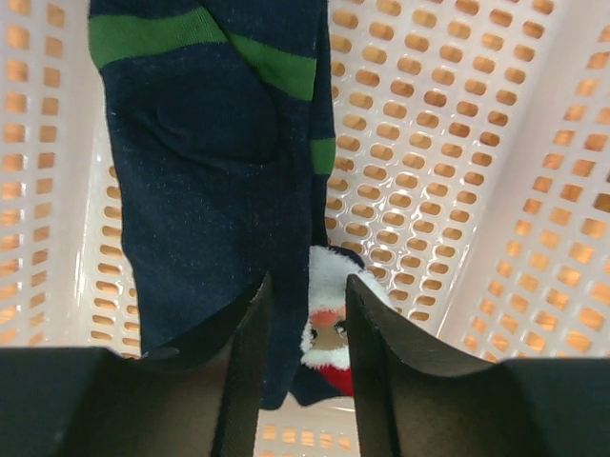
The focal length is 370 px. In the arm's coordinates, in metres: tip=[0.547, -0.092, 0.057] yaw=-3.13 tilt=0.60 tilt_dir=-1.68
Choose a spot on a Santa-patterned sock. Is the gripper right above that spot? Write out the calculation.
Santa-patterned sock: pixel (329, 328)
Going straight down, the gripper lands at: (308, 282)
Gap right in the image: about 0.010 m
Gap up in the image: about -0.023 m
Image right, in the arm's axes = (cos(yaw), sin(yaw)) = (cos(-3.13), sin(-3.13)) = (-1.000, -0.012)
Image up, in the arm's axes = (-sin(yaw), cos(yaw)) = (0.012, -1.000)
Move = gap right * image right + gap up * image up = 0.010 * (-1.000, -0.012) + (-0.023) * (0.012, -1.000) = (-0.010, 0.023) m
New position = tip + move = (0.547, -0.092) + (-0.010, 0.023) = (0.537, -0.069) m
Distance to move = sqrt((-0.010)^2 + 0.023^2) = 0.025 m
Lined up (within 0.02 m)? 0.025 >= 0.02, so no
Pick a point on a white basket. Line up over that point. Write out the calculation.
White basket: pixel (457, 143)
Going straight down, the gripper lands at: (308, 282)
Gap right in the image: about 0.072 m
Gap up in the image: about 0.053 m
Image right, in the arm's axes = (cos(yaw), sin(yaw)) = (cos(-3.13), sin(-3.13)) = (-1.000, -0.012)
Image up, in the arm's axes = (-sin(yaw), cos(yaw)) = (0.012, -1.000)
Move = gap right * image right + gap up * image up = 0.072 * (-1.000, -0.012) + 0.053 * (0.012, -1.000) = (-0.071, -0.054) m
New position = tip + move = (0.547, -0.092) + (-0.071, -0.054) = (0.476, -0.146) m
Distance to move = sqrt((-0.071)^2 + (-0.054)^2) = 0.089 m
Lined up before moving (within 0.02 m)? 0.089 >= 0.02, so no
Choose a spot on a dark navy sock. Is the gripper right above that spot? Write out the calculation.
Dark navy sock: pixel (210, 190)
Going straight down, the gripper lands at: (308, 282)
Gap right in the image: about -0.035 m
Gap up in the image: about 0.038 m
Image right, in the arm's axes = (cos(yaw), sin(yaw)) = (cos(-3.13), sin(-3.13)) = (-1.000, -0.012)
Image up, in the arm's axes = (-sin(yaw), cos(yaw)) = (0.012, -1.000)
Move = gap right * image right + gap up * image up = -0.035 * (-1.000, -0.012) + 0.038 * (0.012, -1.000) = (0.035, -0.038) m
New position = tip + move = (0.547, -0.092) + (0.035, -0.038) = (0.582, -0.130) m
Distance to move = sqrt(0.035^2 + (-0.038)^2) = 0.052 m
Lined up (within 0.02 m)? 0.052 >= 0.02, so no
